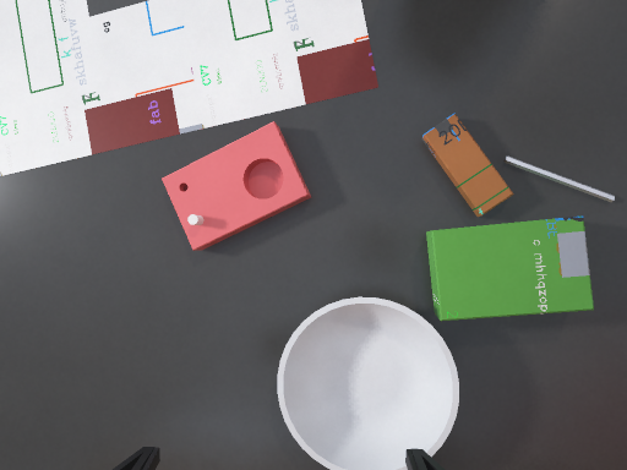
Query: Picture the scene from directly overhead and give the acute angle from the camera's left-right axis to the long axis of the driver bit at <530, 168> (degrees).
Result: 23
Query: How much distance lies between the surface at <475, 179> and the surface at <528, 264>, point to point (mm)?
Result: 48
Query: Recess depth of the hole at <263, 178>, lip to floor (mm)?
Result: 10
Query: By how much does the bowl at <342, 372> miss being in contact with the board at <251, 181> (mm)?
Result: 56
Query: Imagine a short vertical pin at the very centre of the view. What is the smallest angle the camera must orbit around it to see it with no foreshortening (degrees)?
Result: 82
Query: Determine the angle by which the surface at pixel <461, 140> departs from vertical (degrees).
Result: 90
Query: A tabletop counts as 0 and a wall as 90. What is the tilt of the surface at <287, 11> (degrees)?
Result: 0
